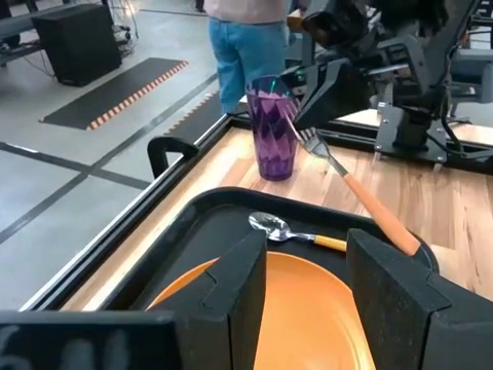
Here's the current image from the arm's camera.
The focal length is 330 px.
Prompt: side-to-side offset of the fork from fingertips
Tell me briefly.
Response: Roughly 2.3 centimeters to the right.

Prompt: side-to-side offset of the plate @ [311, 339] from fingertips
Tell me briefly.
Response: Roughly 2.3 centimeters to the right.

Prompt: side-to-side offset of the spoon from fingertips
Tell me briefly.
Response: Roughly 3.6 centimeters to the left.

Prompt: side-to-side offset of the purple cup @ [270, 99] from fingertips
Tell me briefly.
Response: Roughly 2.6 centimeters to the left.

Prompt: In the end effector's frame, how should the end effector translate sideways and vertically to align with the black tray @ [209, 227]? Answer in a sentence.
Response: It's 11.6 centimeters to the left and 16.6 centimeters down.

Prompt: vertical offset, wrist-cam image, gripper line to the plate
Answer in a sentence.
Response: Move 21.8 centimeters down.

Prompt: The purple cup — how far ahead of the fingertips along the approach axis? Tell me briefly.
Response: Close to 39.8 centimeters.

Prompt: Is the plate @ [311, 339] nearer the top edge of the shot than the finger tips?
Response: No.

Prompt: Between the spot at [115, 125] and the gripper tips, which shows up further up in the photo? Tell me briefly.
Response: In the photo, the spot at [115, 125] appears further up.

